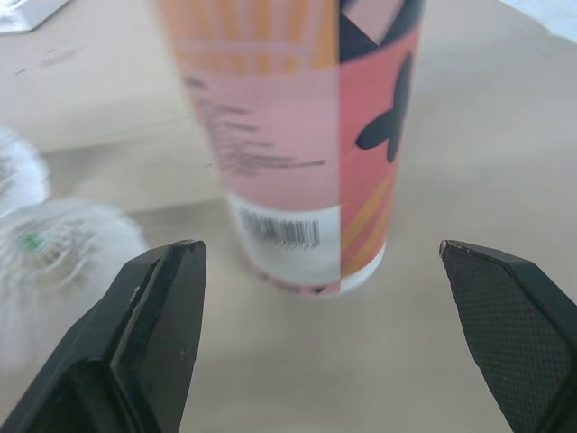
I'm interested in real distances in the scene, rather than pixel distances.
Query: I'm wondering how far the point at column 148, row 262 is from the point at column 256, row 126.
Result: They're about 3.7 centimeters apart.
Query: Report the depth value at the point at column 256, row 126.
Result: It's about 7.6 centimeters away.
Query: Give me the depth of the point at column 63, row 71.
Result: I'd estimate 25.5 centimeters.
